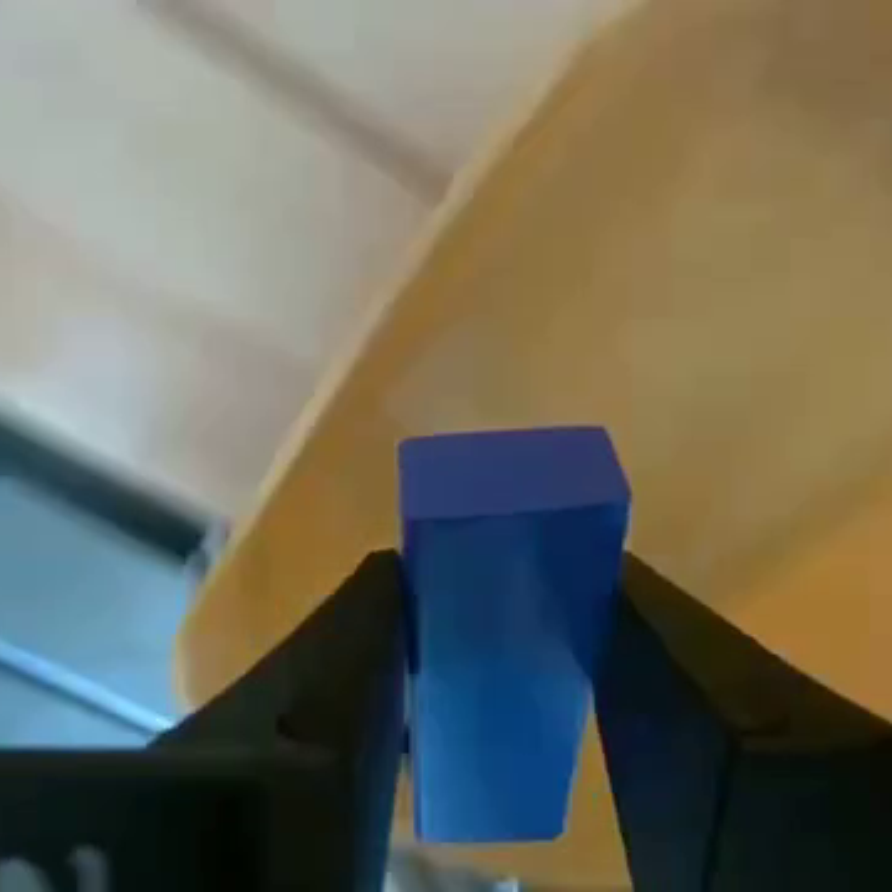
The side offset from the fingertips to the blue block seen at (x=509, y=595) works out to 0.002 m right.
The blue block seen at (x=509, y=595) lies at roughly 0.092 m from the camera.
